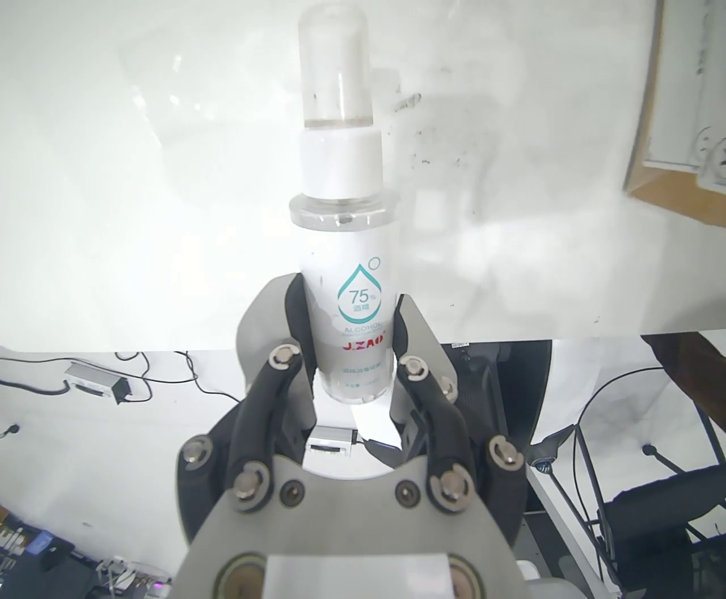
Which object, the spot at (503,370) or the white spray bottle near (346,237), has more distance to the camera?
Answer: the spot at (503,370)
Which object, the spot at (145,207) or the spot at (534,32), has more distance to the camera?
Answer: the spot at (145,207)
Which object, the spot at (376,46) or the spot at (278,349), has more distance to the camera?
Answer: the spot at (376,46)
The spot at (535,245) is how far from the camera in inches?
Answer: approx. 6.1 inches
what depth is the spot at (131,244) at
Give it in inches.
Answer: approx. 6.9 inches
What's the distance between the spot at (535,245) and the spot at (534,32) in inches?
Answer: approx. 4.0 inches
